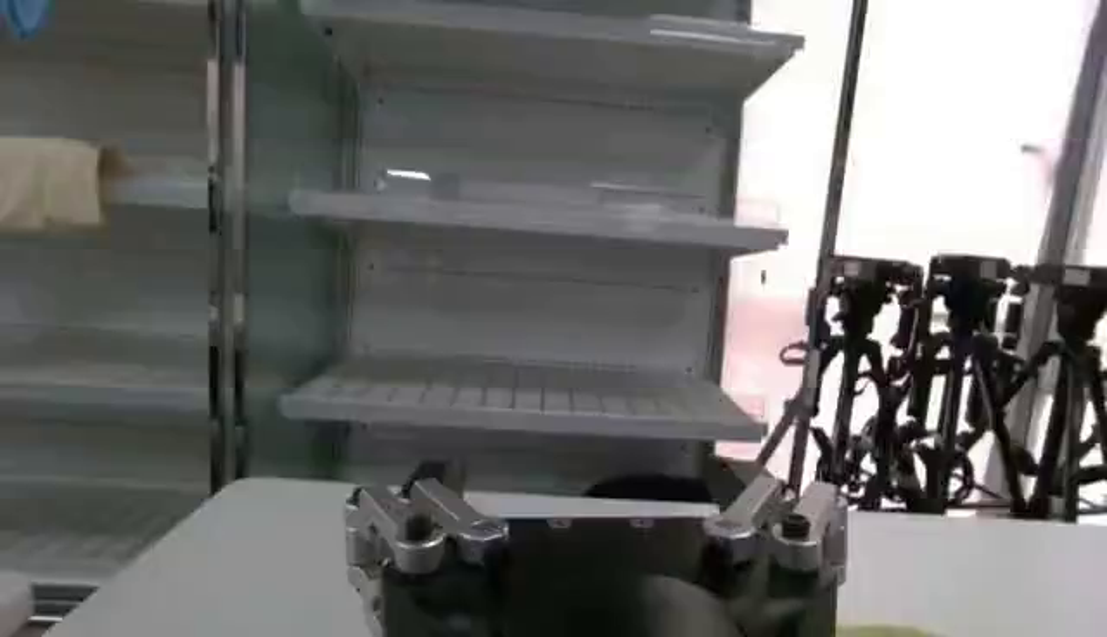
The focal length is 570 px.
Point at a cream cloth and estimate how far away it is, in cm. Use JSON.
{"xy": [52, 168], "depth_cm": 95.2}
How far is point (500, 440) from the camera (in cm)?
138.8
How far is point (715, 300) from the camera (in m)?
1.407
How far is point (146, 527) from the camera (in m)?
1.204
